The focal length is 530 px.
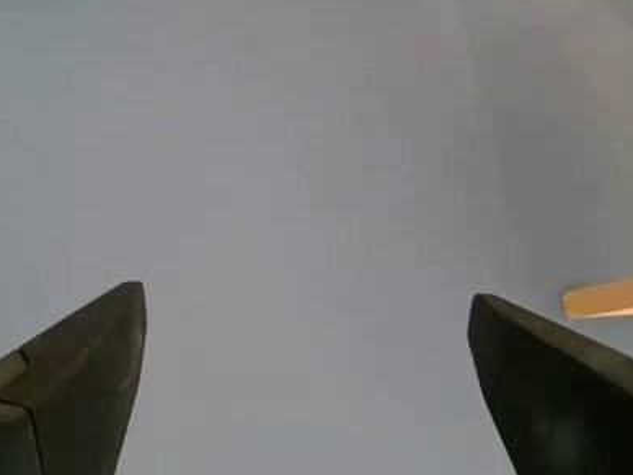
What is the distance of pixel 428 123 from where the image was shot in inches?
16.96

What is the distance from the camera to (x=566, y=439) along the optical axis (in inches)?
3.22

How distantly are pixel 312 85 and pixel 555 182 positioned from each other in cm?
22.8

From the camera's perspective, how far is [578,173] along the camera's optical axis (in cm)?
48.4

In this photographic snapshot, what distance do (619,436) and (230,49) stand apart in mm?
354

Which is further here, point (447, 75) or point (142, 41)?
point (447, 75)

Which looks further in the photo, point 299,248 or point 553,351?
point 299,248

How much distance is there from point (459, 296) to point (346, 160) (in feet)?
0.41

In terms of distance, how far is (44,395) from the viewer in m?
0.06

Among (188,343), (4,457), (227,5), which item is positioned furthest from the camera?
(227,5)

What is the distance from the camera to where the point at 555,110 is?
499 millimetres

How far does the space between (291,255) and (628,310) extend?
24.5 centimetres

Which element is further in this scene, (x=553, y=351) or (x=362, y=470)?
(x=362, y=470)

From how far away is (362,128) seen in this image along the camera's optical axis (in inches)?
15.80

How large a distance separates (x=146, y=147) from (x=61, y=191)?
5.9 cm

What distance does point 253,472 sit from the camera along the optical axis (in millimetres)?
292

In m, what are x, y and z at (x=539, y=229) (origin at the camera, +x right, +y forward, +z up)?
(0.177, 0.444, 0.007)

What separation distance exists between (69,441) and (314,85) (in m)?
0.36

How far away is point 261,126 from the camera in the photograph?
36.4 centimetres

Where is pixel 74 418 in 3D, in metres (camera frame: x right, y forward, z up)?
(-0.033, 0.070, -0.025)

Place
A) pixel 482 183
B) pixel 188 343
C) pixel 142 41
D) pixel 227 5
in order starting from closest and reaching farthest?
pixel 188 343 < pixel 142 41 < pixel 227 5 < pixel 482 183

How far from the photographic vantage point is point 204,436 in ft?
0.94

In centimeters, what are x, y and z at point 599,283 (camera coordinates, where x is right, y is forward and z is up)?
(22.7, 45.3, -3.7)
